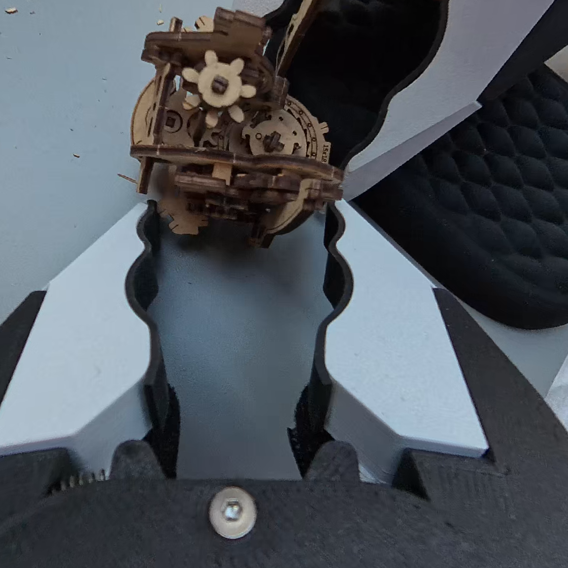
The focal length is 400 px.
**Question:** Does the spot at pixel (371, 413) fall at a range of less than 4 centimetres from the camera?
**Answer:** No

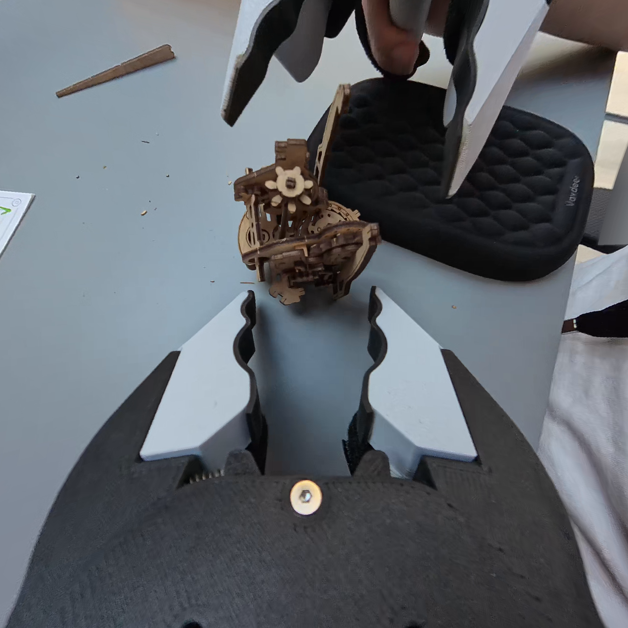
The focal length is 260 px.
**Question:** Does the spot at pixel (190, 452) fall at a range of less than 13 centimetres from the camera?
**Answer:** Yes

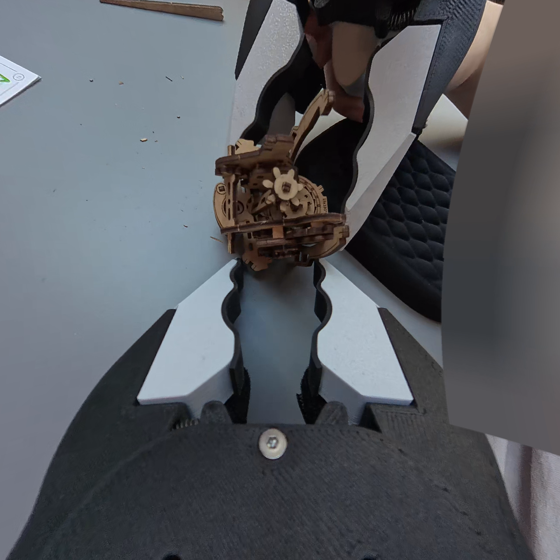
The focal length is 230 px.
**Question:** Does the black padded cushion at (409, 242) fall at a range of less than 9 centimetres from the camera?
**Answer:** No

